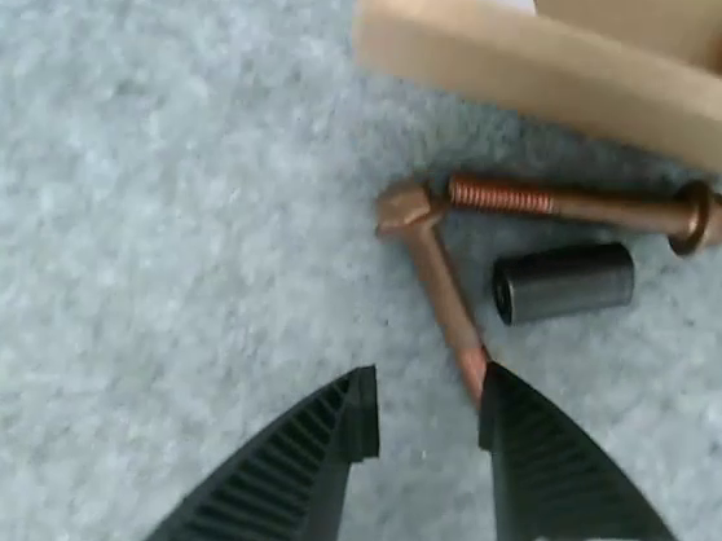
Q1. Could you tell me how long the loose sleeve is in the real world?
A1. 37 mm

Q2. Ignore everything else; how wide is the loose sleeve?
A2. 18 mm

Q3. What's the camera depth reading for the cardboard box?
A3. 98 mm

